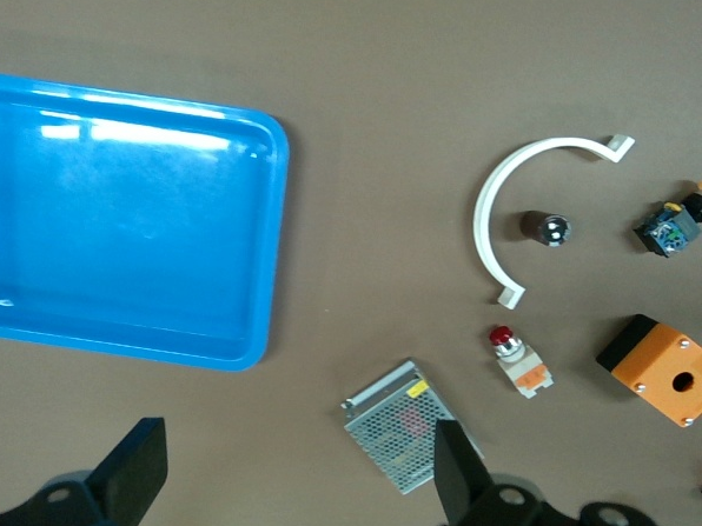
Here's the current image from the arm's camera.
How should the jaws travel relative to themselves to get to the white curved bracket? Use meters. Right: 0.288 metres, up: 0.161 metres, forward: 0.284 metres.
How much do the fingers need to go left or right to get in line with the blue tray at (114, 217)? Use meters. Left: 0.214 metres.
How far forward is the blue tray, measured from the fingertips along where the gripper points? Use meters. ~0.320 metres.
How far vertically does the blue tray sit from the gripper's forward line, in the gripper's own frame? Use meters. Up: 0.092 metres.
